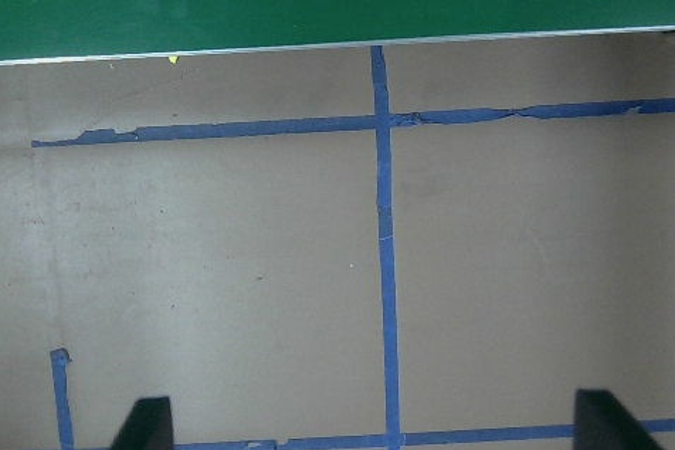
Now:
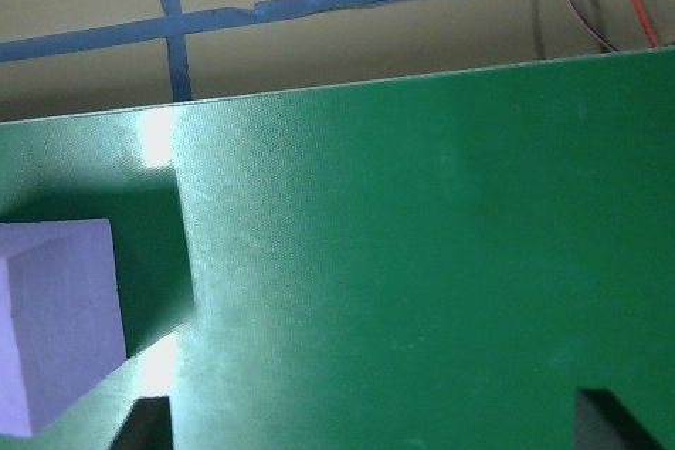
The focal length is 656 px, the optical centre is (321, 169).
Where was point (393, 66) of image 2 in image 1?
out of view
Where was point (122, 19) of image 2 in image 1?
out of view
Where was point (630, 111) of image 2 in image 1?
out of view
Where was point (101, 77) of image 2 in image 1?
out of view
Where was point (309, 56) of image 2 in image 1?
out of view
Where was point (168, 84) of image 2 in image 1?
out of view
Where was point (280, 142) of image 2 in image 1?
out of view
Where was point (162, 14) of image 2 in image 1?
out of view
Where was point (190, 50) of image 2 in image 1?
out of view
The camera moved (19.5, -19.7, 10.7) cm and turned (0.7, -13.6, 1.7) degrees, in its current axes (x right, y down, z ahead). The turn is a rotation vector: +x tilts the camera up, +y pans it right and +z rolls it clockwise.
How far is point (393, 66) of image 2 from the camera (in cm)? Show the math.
Match in image 1: out of view, so can't triangulate
Estimated depth ~ 29.5 cm
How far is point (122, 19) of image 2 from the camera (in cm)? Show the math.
Match in image 1: out of view, so can't triangulate
Estimated depth ~ 32.3 cm
